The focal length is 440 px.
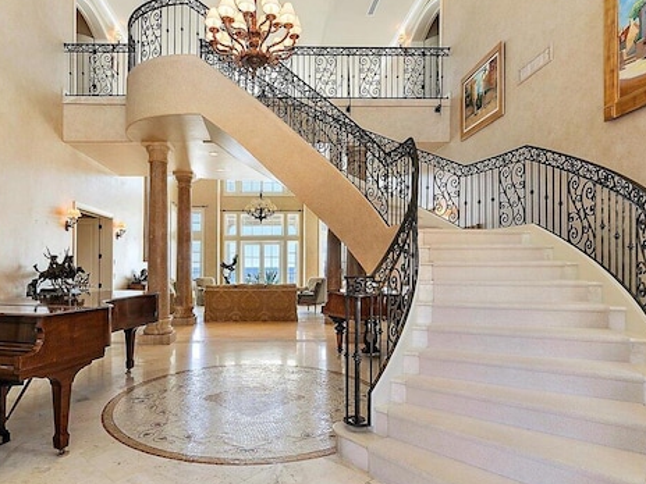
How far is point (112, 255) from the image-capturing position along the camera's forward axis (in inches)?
364

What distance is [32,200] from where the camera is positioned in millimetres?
5926

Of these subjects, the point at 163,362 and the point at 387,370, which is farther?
the point at 163,362

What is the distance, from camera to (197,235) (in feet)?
52.1

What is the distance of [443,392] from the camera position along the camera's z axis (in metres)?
2.98

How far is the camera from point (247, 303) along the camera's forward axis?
9.87 m

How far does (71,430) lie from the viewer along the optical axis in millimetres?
3370

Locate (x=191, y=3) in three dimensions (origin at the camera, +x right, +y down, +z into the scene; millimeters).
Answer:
(-2111, -3785, 6896)

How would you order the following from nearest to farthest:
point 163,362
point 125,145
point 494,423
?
point 494,423 → point 163,362 → point 125,145

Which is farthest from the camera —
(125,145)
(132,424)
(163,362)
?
(125,145)

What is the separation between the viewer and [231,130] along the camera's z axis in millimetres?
5999

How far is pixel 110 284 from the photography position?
9.18 m

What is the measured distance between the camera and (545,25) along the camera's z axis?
5527 mm

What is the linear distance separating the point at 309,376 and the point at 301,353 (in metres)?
1.30

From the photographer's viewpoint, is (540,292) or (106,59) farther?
(106,59)

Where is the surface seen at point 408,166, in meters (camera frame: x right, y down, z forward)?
(1.24, -1.12, 6.77)

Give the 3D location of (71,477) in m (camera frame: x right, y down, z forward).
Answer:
(-1.62, 1.52, 2.63)

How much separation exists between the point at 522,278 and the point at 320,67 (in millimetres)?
8333

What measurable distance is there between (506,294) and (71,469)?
3568 mm

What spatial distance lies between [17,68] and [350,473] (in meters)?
6.41

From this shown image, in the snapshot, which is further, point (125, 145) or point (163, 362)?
point (125, 145)

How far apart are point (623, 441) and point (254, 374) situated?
12.3ft

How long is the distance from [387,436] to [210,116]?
471 cm
